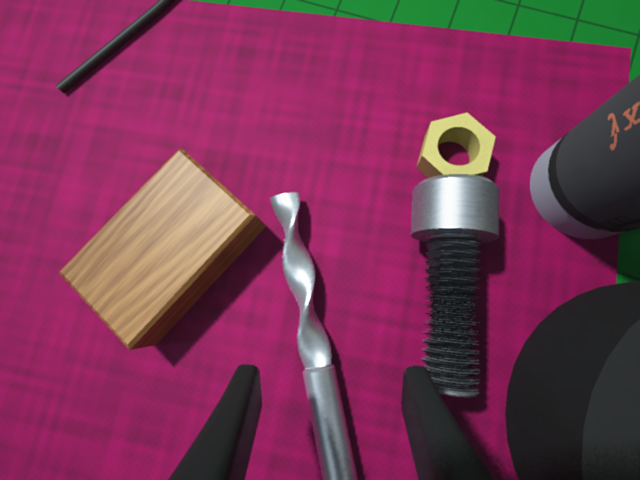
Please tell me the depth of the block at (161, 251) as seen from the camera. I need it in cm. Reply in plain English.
It's 14 cm away.
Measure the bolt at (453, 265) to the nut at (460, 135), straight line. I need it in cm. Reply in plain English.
Roughly 6 cm.
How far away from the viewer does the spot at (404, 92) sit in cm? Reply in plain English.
It's about 17 cm away.
